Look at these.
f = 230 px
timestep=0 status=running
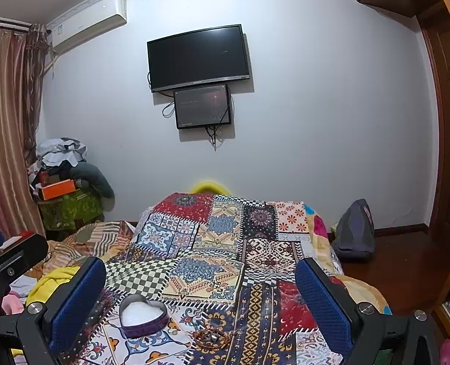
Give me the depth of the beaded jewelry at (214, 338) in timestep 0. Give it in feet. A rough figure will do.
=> 1 foot
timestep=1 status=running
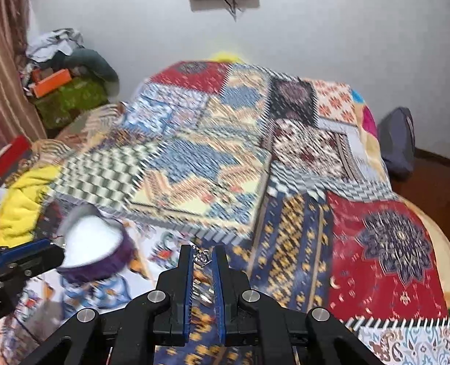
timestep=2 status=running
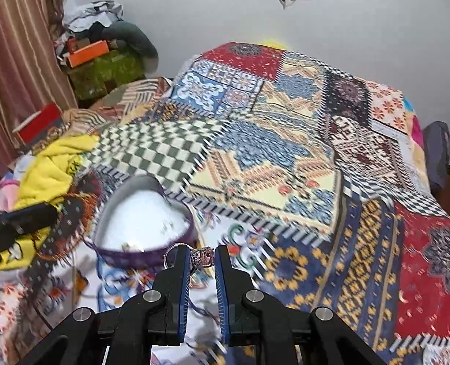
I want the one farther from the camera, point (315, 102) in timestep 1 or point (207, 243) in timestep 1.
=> point (315, 102) in timestep 1
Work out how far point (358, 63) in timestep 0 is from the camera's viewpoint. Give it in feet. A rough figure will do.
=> 4 feet
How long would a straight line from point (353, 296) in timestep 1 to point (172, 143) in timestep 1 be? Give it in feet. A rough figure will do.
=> 1 foot
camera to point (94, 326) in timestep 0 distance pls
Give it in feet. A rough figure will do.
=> 1 foot
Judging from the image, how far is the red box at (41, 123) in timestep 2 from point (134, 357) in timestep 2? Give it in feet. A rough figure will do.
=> 4 feet
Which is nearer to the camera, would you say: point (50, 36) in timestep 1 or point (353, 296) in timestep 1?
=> point (353, 296) in timestep 1
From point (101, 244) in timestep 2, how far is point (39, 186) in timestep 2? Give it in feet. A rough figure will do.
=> 1 foot
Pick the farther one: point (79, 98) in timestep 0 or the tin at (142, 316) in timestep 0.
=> point (79, 98) in timestep 0
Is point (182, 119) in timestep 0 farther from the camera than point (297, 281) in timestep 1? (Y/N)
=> Y
